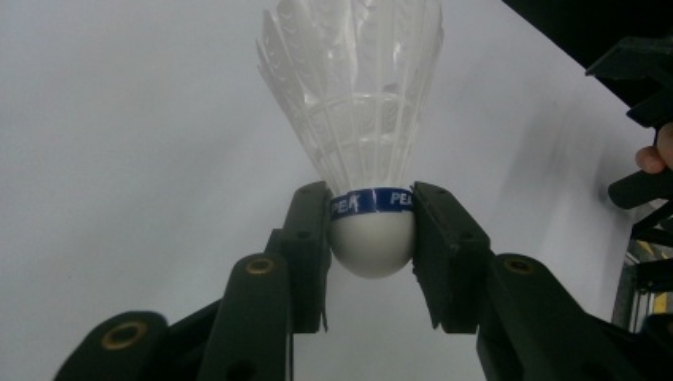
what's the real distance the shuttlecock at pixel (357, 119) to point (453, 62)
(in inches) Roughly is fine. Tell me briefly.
About 10in, straight-line.
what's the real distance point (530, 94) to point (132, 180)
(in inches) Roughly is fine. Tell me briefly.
About 13in, straight-line.
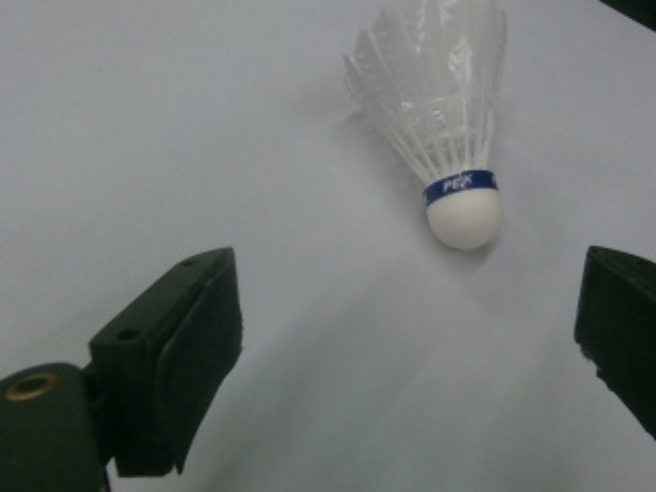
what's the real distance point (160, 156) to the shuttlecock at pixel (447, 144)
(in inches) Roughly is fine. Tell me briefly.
About 4in, straight-line.
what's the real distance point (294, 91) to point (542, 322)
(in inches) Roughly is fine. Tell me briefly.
About 5in, straight-line.
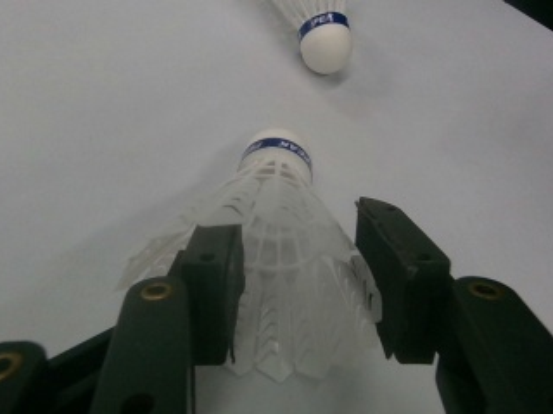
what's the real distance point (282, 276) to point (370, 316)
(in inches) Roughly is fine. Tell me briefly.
About 1in, straight-line.
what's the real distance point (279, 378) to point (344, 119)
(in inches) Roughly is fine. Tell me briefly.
About 5in, straight-line.
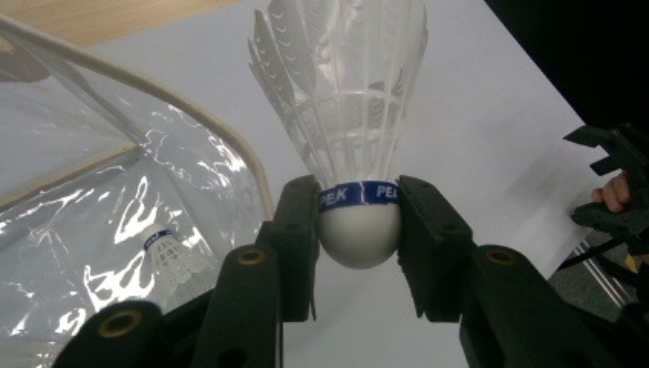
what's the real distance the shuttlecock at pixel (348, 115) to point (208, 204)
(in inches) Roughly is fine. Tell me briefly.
About 11in, straight-line.
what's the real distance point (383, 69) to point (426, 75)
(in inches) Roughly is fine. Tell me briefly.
About 16in, straight-line.
